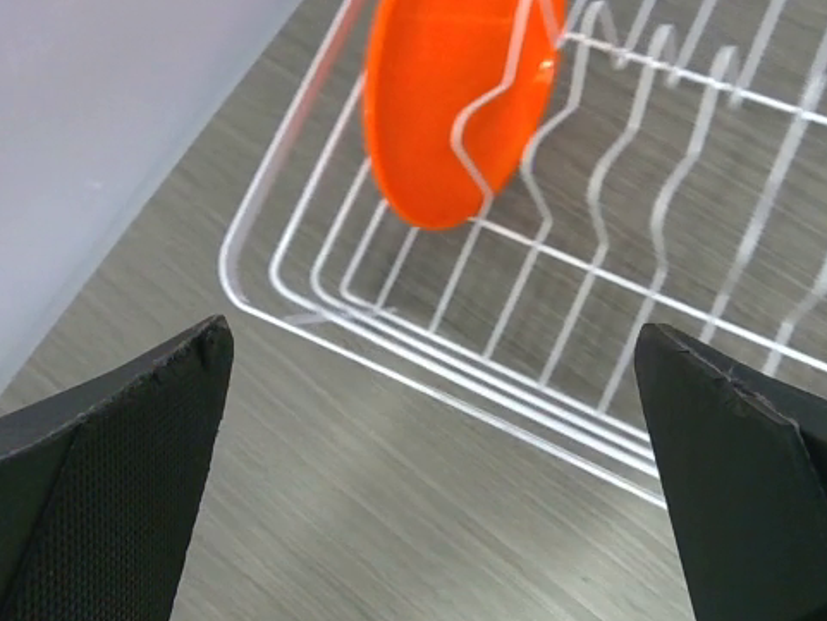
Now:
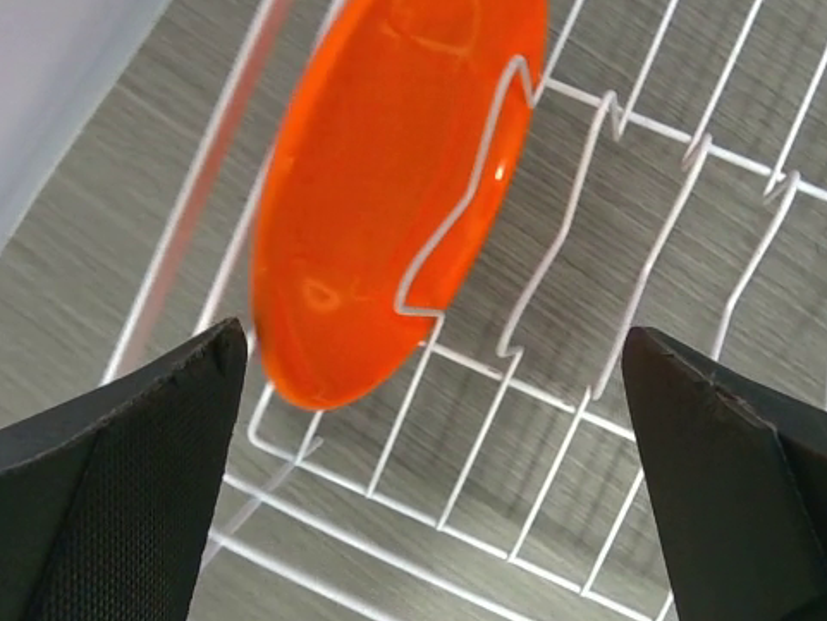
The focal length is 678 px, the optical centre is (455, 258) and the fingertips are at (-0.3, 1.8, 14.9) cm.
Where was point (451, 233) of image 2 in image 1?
[494, 113]
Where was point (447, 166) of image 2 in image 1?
[488, 60]
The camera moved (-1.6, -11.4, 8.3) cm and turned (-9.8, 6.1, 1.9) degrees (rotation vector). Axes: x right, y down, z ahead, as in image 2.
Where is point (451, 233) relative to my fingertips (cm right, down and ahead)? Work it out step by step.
Same point in image 1: (494, 113)
Lens distortion: small
Corrected for the turn = (494, 113) rotated by (9.8, -6.1, -1.9) degrees = (415, -14)
Parallax in y = -14 − 233 = -247 px
Pixels from centre = -14 − 258 = -272 px
Depth = (focal length × move down − pixels from centre × move ahead) / parallax = (678 × (-11.4) − (-272) × 8.3) / (-247) = (-7729.2 − (-2257.6)) / (-247) = -5471.6 / (-247) = 22.2 cm
Right of the camera = (x − centre x) × depth / focal length = (451 − 455) × 22.2 / 678 = -0.1 cm
Down from the camera = (y − centre y) × depth / focal length = (233 − 258) × 22.2 / 678 = -0.8 cm
Offset = (right, down, depth) − fingertips = (-0.1, -0.8, 22.2) − (-0.3, 1.8, 14.9) = (0.2, -2.6, 7.3) cm
Would the fingertips close on that exact spot? no
